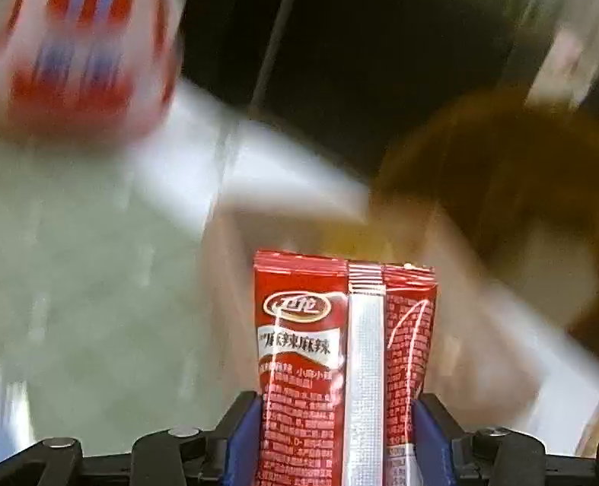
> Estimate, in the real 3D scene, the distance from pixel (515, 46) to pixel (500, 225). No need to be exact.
The distance is about 134 cm.
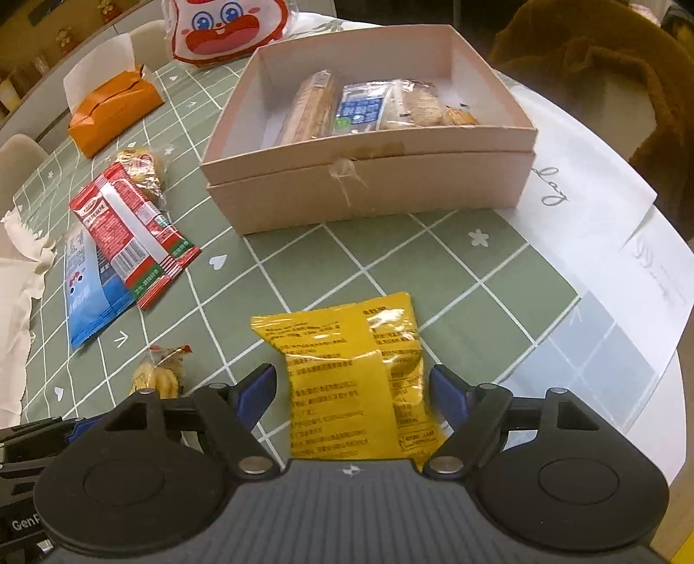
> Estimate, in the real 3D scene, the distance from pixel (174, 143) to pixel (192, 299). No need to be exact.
The distance is about 23 cm.
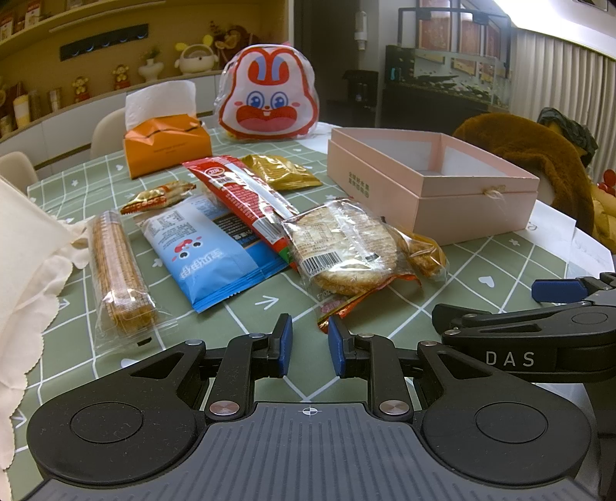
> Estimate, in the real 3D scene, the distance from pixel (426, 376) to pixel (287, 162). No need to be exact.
The distance is about 33 cm.
